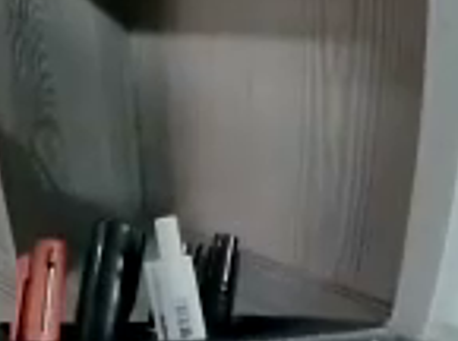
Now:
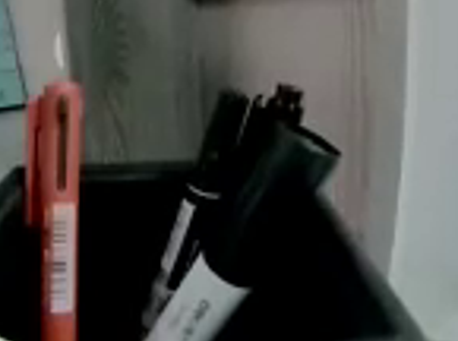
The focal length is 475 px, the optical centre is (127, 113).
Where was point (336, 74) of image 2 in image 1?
[294, 117]
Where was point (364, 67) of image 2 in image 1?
[324, 113]
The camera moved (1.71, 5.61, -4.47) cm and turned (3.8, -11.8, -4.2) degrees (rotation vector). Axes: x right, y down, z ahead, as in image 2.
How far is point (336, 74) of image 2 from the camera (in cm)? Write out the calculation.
Match in image 1: (294, 117)
Lens distortion: too large to triangulate
Depth ≈ 30.2 cm
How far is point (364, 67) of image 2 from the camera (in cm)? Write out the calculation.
Match in image 1: (324, 113)
Lens distortion: too large to triangulate
Depth ≈ 28.3 cm
